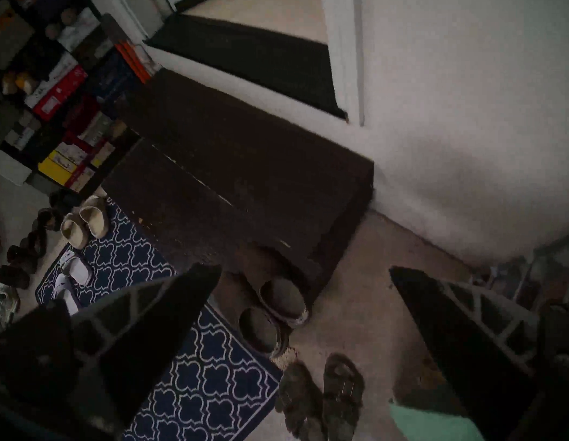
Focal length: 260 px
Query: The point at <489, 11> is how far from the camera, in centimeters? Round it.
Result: 19 centimeters
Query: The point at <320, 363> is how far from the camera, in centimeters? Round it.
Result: 77 centimeters
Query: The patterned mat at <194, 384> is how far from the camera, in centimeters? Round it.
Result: 87 centimeters
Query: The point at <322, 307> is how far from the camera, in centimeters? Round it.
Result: 82 centimeters
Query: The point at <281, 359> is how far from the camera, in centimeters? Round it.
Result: 80 centimeters
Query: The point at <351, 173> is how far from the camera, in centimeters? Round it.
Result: 56 centimeters
